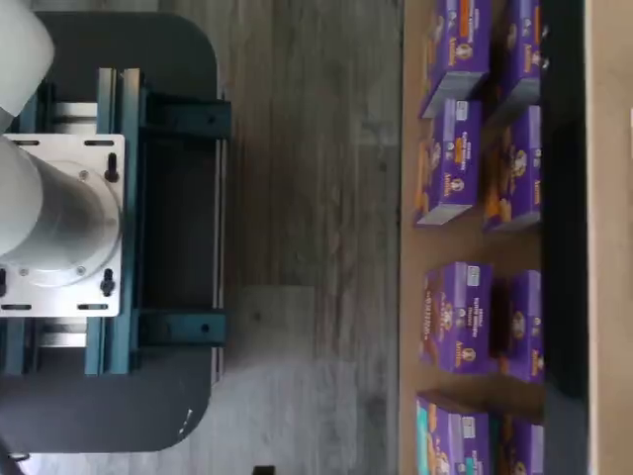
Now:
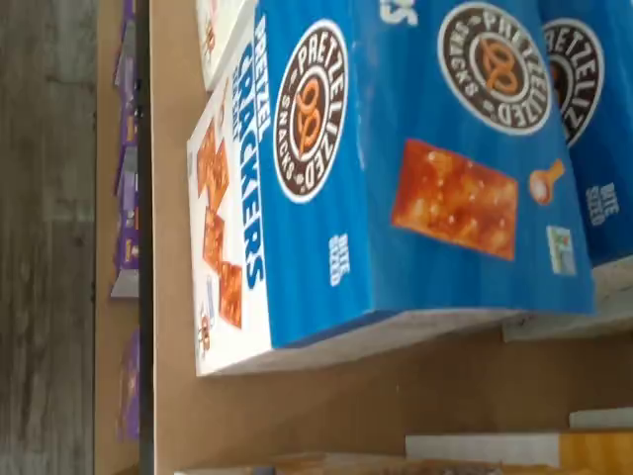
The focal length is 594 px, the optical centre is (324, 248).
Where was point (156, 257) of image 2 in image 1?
[595, 251]
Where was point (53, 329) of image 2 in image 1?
[360, 249]
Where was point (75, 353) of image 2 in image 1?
[379, 274]
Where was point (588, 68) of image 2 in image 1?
out of view
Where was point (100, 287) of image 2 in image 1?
[405, 213]
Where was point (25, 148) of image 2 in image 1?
[334, 73]
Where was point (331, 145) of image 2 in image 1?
out of view
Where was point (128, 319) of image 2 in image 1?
[431, 246]
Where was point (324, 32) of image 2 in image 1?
out of view
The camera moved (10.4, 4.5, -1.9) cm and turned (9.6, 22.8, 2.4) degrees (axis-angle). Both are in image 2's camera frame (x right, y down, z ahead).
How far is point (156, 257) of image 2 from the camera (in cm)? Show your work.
Same point in image 1: (595, 251)
Lens distortion: small
Corrected for the turn = (595, 251) rotated by (-9.6, -22.8, -2.4) degrees = (345, 342)
Shift in x = 345 - 156 = 189 px
Pixels from centre = 345 - 324 = 21 px
Depth = (focal length · move right - pixels from centre · move ahead) / shift = (594 · 10.4 - 21 · (-1.9)) / 189 = (6177.6 - (-39.9)) / 189 = 6217.5 / 189 = 32.9 cm
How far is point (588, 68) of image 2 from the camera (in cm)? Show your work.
Same point in image 1: out of view, so can't triangulate
Depth by eye ≈ 21.6 cm
